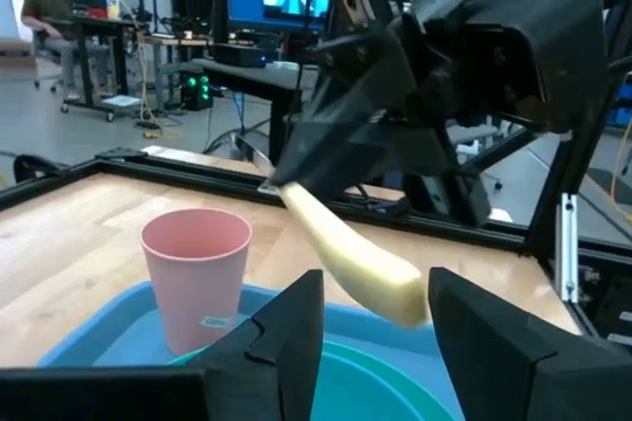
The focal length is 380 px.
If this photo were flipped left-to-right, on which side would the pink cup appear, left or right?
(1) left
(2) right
2
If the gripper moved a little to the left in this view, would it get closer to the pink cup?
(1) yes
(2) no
1
